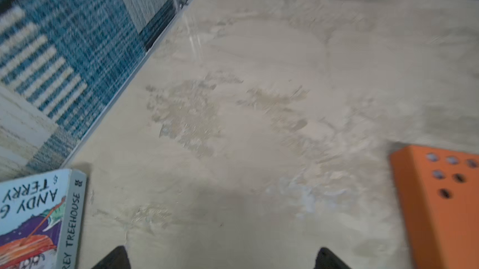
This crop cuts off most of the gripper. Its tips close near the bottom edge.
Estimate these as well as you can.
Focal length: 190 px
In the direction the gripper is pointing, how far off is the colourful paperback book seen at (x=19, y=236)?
about 0.055 meters
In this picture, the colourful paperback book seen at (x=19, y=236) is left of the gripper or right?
left
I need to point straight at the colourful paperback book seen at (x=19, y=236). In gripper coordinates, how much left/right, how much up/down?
left by 0.179 meters and down by 0.047 meters
